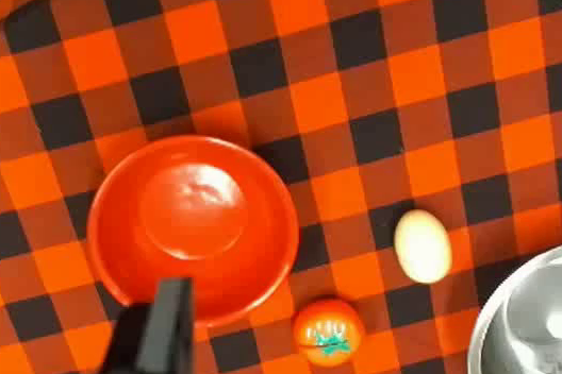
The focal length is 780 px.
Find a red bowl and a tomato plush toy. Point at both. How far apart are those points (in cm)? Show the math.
Red bowl: at (192, 224), depth ≈ 66.0 cm
Tomato plush toy: at (329, 332), depth ≈ 66.5 cm
Difference across the image ≈ 14.8 cm
Depth difference = 66.5 − 66.0 = 0.5 cm
Distance = √(difference across the image² + depth difference²) = √(14.8² + 0.5²) = 14.8 cm
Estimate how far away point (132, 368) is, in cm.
12.1
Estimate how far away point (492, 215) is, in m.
0.667
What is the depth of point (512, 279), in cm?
63.0
